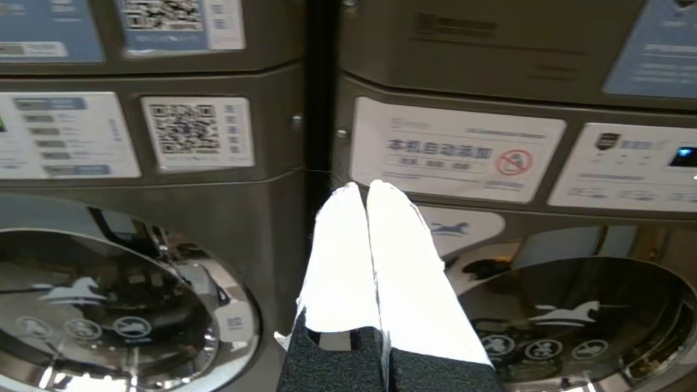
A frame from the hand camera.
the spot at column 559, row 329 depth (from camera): 0.711m
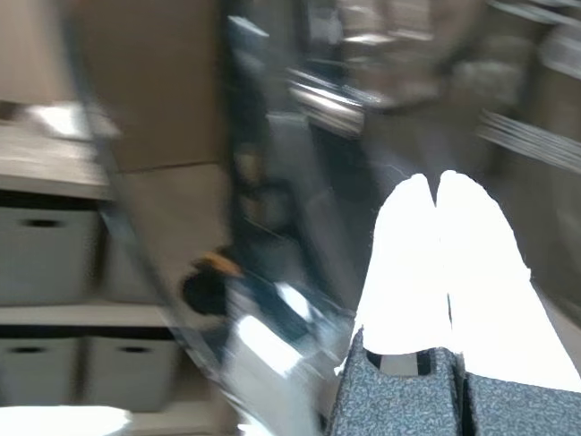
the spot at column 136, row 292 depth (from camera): 1.690m
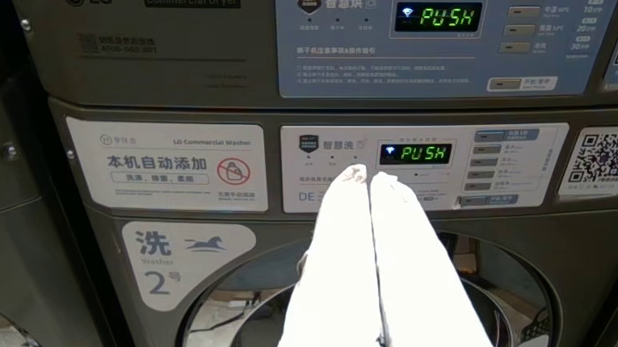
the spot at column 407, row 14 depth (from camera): 0.438m
